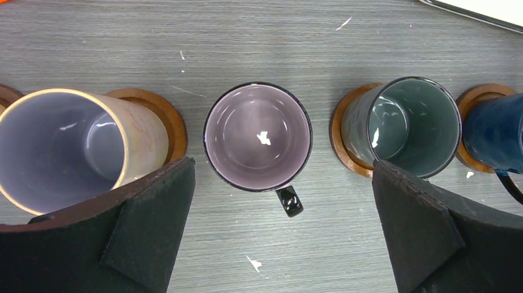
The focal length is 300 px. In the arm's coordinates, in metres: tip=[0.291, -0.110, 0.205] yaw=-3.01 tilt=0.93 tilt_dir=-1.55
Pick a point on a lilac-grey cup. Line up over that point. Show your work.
Lilac-grey cup: at (258, 131)
Where the gripper would land: (261, 153)
Error right in the image: about -0.003 m
Error up in the image: about 0.024 m
Image right, in the arm's axes = (cos(yaw), sin(yaw)) = (cos(-3.01), sin(-3.01)) = (-0.991, -0.131)
Image up, in the arm's axes = (-sin(yaw), cos(yaw)) = (0.131, -0.991)
Move = error right * image right + error up * image up = -0.003 * (-0.991, -0.131) + 0.024 * (0.131, -0.991) = (0.006, -0.023) m
Goal = tip + move = (0.291, -0.110) + (0.006, -0.023) = (0.297, -0.133) m
Distance to move = sqrt(0.006^2 + (-0.023)^2) = 0.024 m
Already lined up (within 0.02 m)? 0.024 >= 0.02, so no
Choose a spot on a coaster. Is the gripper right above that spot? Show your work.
Coaster: at (143, 97)
Where the gripper would land: (261, 153)
Error right in the image: about -0.123 m
Error up in the image: about 0.058 m
Image right, in the arm's axes = (cos(yaw), sin(yaw)) = (cos(-3.01), sin(-3.01)) = (-0.991, -0.131)
Image up, in the arm's axes = (-sin(yaw), cos(yaw)) = (0.131, -0.991)
Move = error right * image right + error up * image up = -0.123 * (-0.991, -0.131) + 0.058 * (0.131, -0.991) = (0.129, -0.041) m
Goal = tip + move = (0.291, -0.110) + (0.129, -0.041) = (0.420, -0.151) m
Distance to move = sqrt(0.129^2 + (-0.041)^2) = 0.135 m
Lined up (within 0.02 m)? 0.135 >= 0.02, so no
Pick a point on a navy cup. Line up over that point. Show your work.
Navy cup: at (512, 118)
Where the gripper would land: (261, 153)
Error right in the image: about 0.238 m
Error up in the image: about 0.034 m
Image right, in the arm's axes = (cos(yaw), sin(yaw)) = (cos(-3.01), sin(-3.01)) = (-0.991, -0.131)
Image up, in the arm's axes = (-sin(yaw), cos(yaw)) = (0.131, -0.991)
Move = error right * image right + error up * image up = 0.238 * (-0.991, -0.131) + 0.034 * (0.131, -0.991) = (-0.231, -0.065) m
Goal = tip + move = (0.291, -0.110) + (-0.231, -0.065) = (0.060, -0.175) m
Distance to move = sqrt((-0.231)^2 + (-0.065)^2) = 0.240 m
Already lined up (within 0.02 m)? 0.240 >= 0.02, so no
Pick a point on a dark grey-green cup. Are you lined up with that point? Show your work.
Dark grey-green cup: at (402, 119)
Where the gripper would land: (261, 153)
Error right in the image: about 0.163 m
Error up in the image: about 0.038 m
Image right, in the arm's axes = (cos(yaw), sin(yaw)) = (cos(-3.01), sin(-3.01)) = (-0.991, -0.131)
Image up, in the arm's axes = (-sin(yaw), cos(yaw)) = (0.131, -0.991)
Move = error right * image right + error up * image up = 0.163 * (-0.991, -0.131) + 0.038 * (0.131, -0.991) = (-0.157, -0.059) m
Goal = tip + move = (0.291, -0.110) + (-0.157, -0.059) = (0.134, -0.169) m
Distance to move = sqrt((-0.157)^2 + (-0.059)^2) = 0.168 m
Lined up (within 0.02 m)? 0.168 >= 0.02, so no
